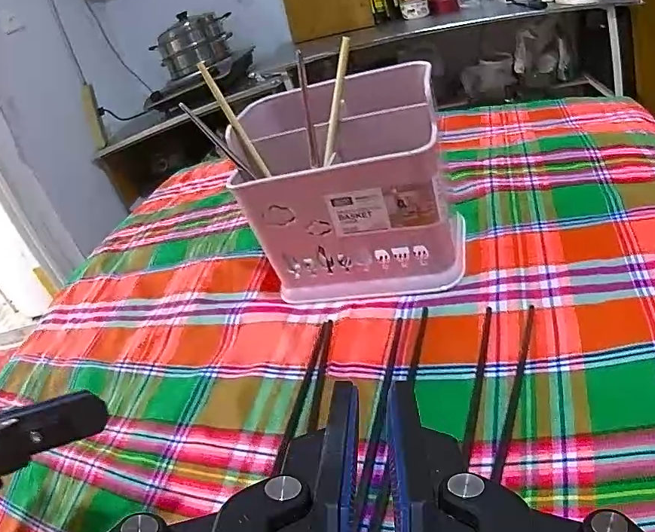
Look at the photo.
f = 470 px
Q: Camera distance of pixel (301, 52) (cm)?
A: Roughly 136.3cm from the viewpoint.
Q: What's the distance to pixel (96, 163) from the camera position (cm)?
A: The camera is 147.1cm from pixel (96, 163).
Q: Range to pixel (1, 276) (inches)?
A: I'd estimate 71.4in.
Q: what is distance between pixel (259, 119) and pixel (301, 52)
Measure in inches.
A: Close to 45.3in.
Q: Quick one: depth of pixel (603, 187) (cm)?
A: Estimated at 33.5cm.
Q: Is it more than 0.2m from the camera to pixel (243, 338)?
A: Yes
